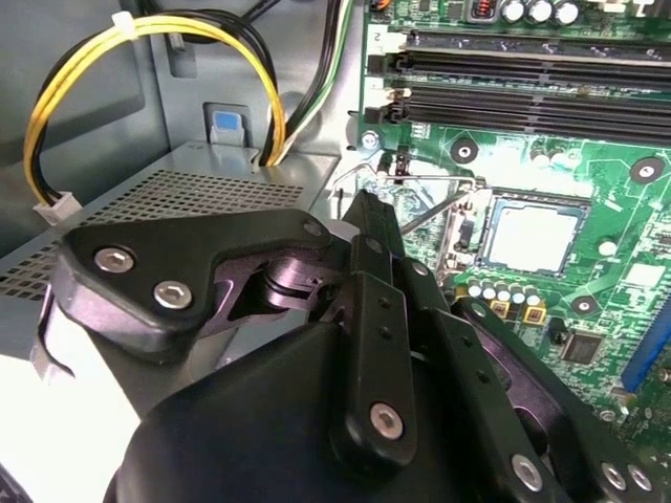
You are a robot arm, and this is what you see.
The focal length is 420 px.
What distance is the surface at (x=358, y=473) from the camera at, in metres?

0.061 m.

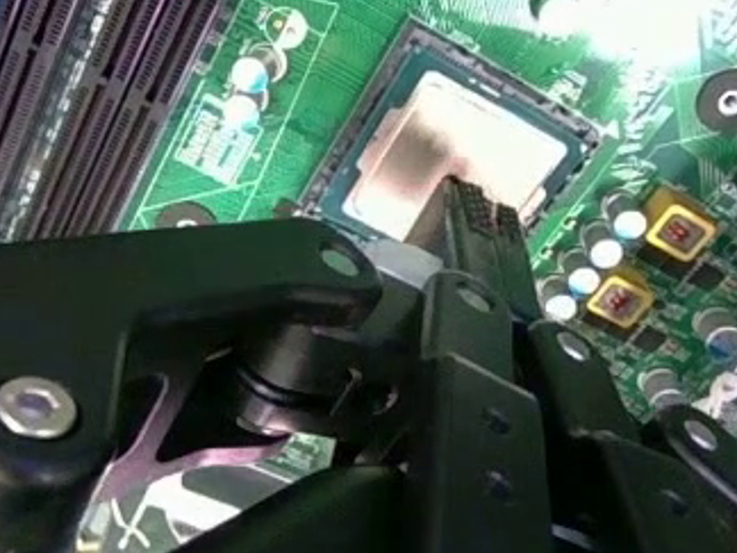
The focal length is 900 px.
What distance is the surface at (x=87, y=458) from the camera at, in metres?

0.070 m.

